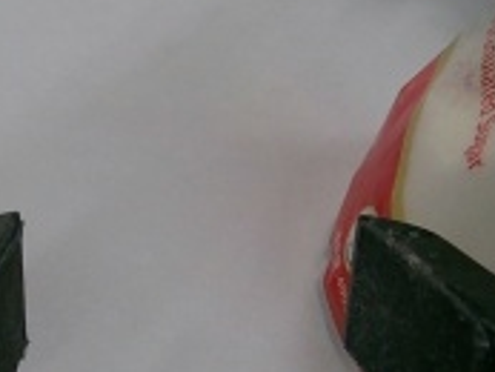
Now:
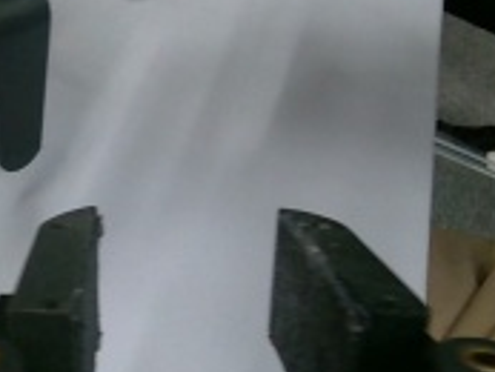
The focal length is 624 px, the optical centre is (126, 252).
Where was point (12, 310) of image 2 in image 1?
on the gripper
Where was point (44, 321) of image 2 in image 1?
on the gripper
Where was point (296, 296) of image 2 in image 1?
on the gripper
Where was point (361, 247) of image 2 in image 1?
on the gripper
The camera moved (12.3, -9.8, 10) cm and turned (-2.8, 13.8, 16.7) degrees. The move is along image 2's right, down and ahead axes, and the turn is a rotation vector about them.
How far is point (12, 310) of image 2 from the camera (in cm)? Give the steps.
In image 1: it moves with the camera, so can't triangulate
Estimated depth ~ 7.7 cm
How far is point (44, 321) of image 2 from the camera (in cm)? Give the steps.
In image 1: it moves with the camera, so can't triangulate
Estimated depth ~ 7.7 cm
